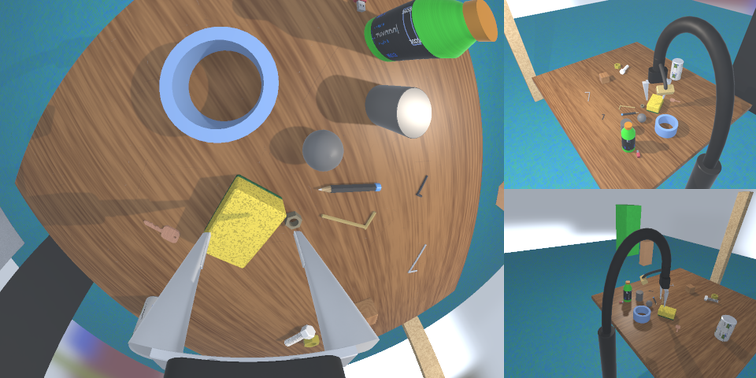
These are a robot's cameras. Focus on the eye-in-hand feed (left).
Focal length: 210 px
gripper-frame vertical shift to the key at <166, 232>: down 0.060 m
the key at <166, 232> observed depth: 0.275 m
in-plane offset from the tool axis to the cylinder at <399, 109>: right 0.130 m / up 0.113 m
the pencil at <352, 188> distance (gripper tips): 0.140 m
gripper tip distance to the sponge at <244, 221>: 0.043 m
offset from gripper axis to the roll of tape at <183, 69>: left 0.062 m / up 0.141 m
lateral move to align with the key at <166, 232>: left 0.121 m
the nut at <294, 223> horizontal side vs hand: right
